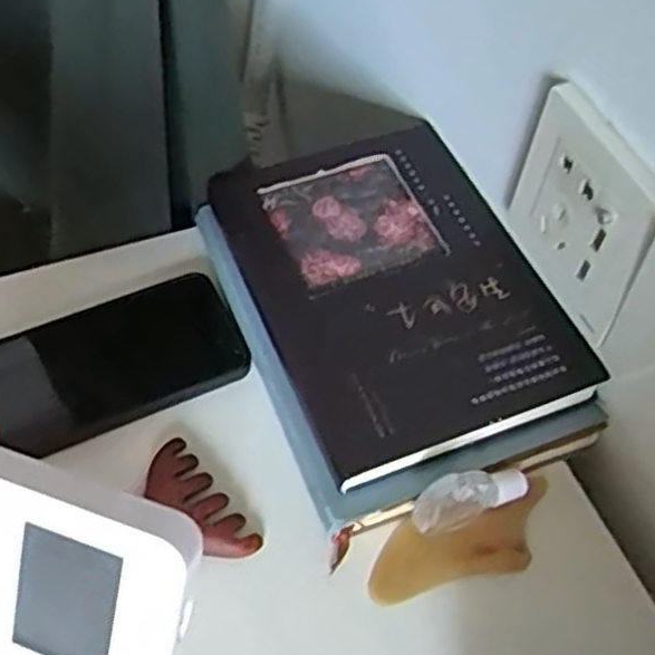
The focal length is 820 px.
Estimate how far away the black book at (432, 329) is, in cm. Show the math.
Endpoints: (340, 145), (477, 440)
Physical span: about 17.2 cm
Apparent span = sqrt((477 - 340)^2 + (440 - 145)^2) = 325 px
Depth = focal length * physical span / apparent span = 820 * 17.2 / 325 = 43.4 cm
